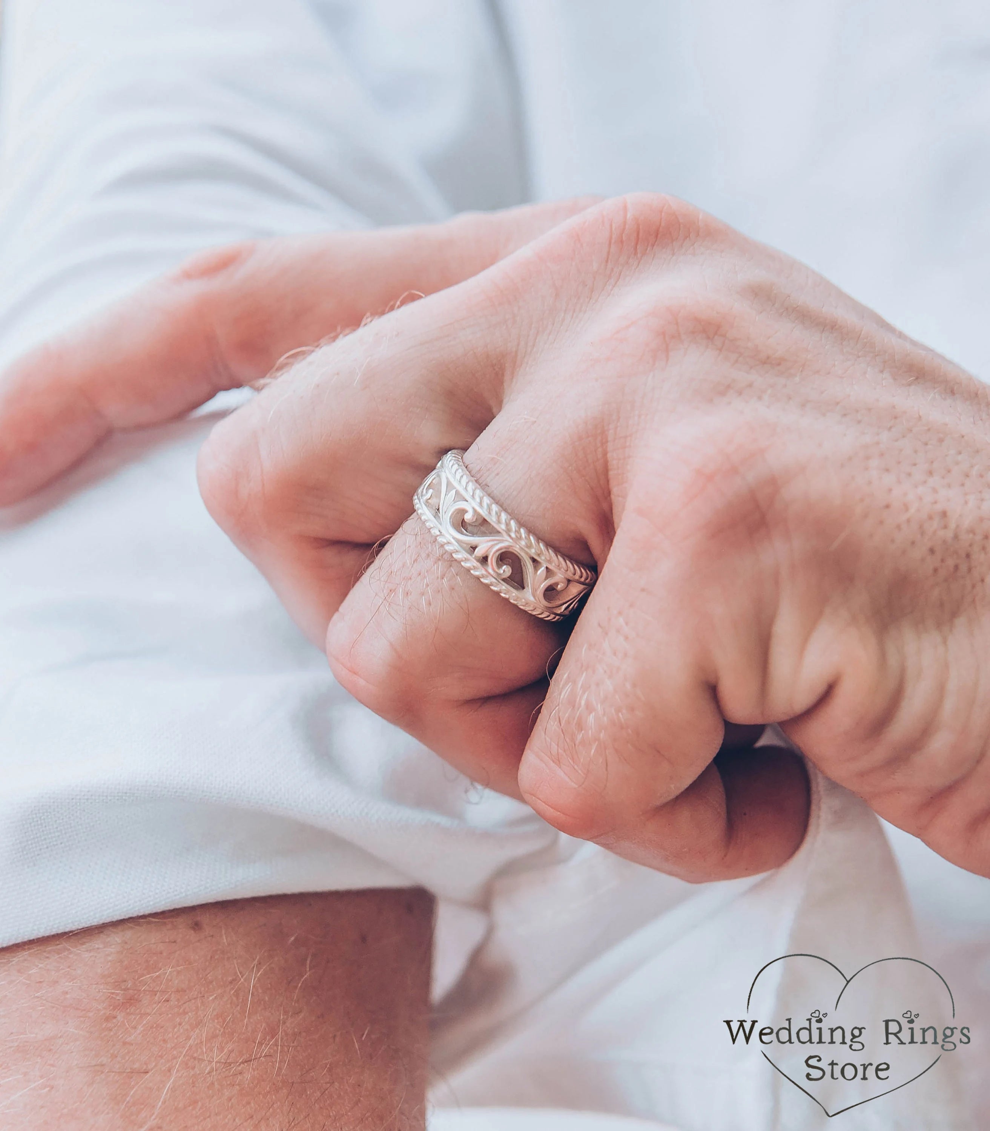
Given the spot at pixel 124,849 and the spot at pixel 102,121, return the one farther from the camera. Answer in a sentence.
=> The spot at pixel 102,121 is the farther one.
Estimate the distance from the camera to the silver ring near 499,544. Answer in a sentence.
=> The silver ring near 499,544 sits about 0.136 meters away.
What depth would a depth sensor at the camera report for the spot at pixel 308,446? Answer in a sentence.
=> The depth is 0.147 meters.
